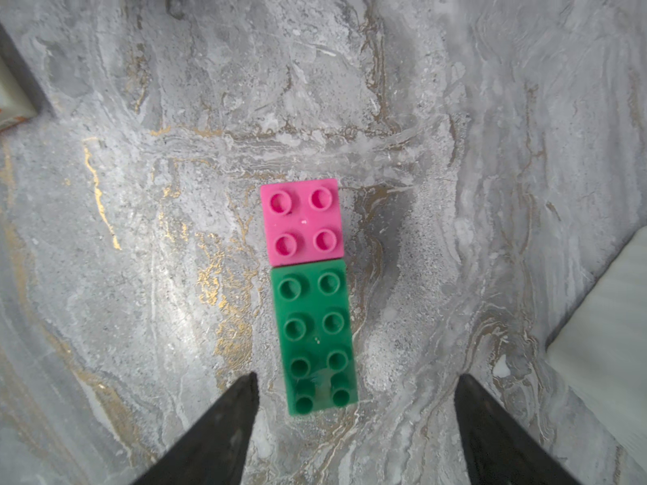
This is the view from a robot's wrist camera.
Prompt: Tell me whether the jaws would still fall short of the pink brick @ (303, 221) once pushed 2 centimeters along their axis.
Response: Yes.

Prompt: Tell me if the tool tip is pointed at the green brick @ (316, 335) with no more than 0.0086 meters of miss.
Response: No.

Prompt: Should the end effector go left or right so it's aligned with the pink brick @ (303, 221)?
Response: Left, as far as I can tell.

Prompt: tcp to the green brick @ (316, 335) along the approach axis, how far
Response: About 25 millimeters, forward only.

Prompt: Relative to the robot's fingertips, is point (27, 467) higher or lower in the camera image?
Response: In the camera image, point (27, 467) appears lower than the robot's fingertips.

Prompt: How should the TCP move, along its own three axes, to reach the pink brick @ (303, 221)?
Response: Shift 24 millimeters to the left, 43 millimeters up and 41 millimeters forward.

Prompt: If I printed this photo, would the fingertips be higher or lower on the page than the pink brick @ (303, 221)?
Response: In the photo, the fingertips appear lower than the pink brick @ (303, 221).

